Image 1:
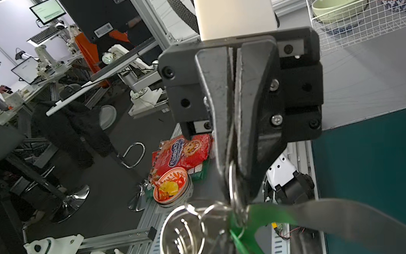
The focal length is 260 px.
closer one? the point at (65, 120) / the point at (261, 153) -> point at (261, 153)
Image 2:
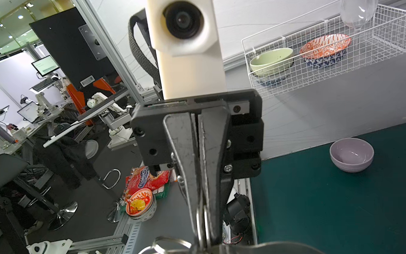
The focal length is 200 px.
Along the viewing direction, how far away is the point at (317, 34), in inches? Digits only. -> 25
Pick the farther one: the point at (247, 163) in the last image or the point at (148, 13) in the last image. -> point at (247, 163) in the last image
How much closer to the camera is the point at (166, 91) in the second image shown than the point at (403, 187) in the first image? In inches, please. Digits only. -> 15
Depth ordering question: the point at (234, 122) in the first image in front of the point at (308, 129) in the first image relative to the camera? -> yes
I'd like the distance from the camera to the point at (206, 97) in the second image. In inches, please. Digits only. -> 6
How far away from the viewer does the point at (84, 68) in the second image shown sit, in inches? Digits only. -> 31
